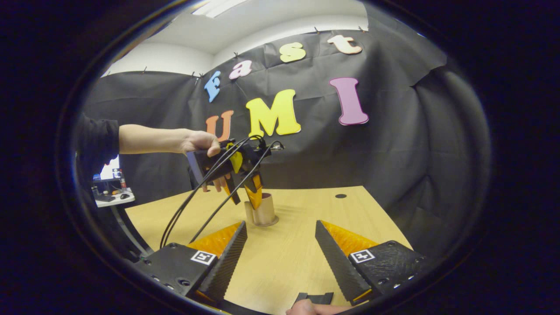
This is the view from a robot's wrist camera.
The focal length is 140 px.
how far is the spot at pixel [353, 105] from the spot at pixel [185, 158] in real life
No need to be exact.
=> around 142 cm
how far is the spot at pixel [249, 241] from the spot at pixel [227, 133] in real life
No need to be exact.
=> around 86 cm
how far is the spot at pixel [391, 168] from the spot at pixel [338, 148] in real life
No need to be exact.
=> around 31 cm
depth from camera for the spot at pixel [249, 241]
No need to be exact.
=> around 30 cm
